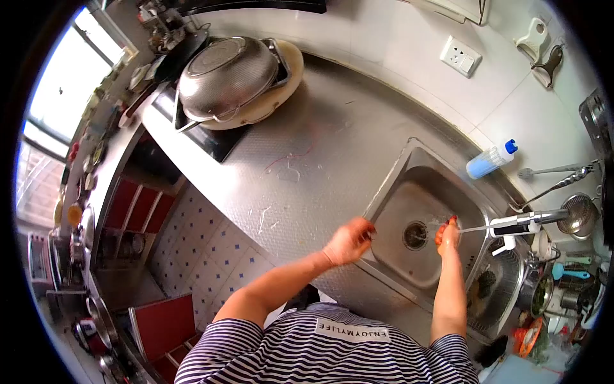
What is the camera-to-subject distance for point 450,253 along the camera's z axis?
1.342ft

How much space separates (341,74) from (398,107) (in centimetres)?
25.9

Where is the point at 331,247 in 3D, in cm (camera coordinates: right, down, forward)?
(3.0, 9.8, 39.9)

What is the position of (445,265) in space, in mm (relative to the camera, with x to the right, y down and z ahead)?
(328, 165, 402)

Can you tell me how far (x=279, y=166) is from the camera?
53.6cm

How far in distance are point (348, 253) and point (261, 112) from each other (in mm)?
419

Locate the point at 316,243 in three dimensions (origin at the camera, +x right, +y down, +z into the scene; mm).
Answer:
(-1, 110, 488)

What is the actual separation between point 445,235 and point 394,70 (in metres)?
0.501

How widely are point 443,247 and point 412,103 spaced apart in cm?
43.9

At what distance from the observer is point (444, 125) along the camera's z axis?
495 millimetres

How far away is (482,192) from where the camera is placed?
0.464 m

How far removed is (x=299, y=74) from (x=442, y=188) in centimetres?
59.1

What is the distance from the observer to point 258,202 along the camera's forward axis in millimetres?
521

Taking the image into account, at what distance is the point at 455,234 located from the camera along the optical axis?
0.427 m

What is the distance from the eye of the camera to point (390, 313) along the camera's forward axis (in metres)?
0.444

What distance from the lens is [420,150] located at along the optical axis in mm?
506

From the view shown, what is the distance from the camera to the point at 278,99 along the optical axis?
490mm
